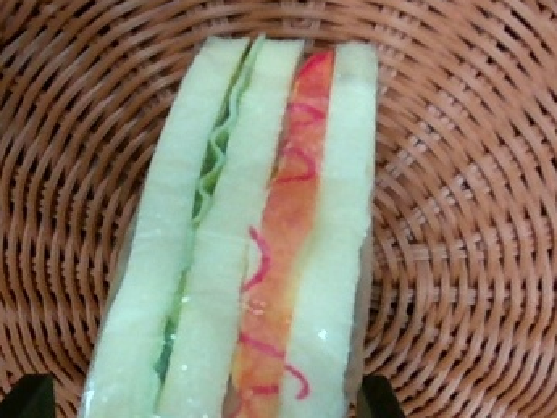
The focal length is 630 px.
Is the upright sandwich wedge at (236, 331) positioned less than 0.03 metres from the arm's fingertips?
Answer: no
